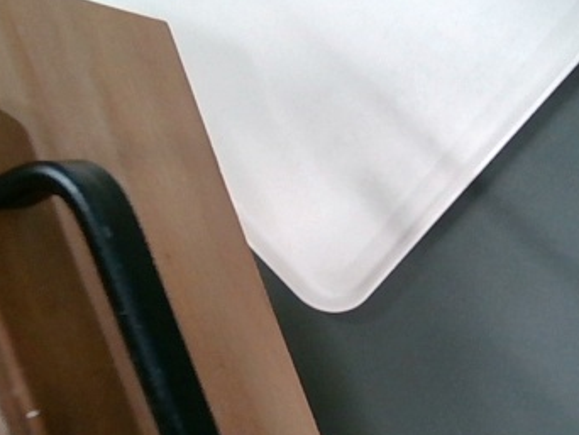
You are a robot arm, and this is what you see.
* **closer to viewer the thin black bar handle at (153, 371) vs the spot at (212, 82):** the thin black bar handle at (153, 371)
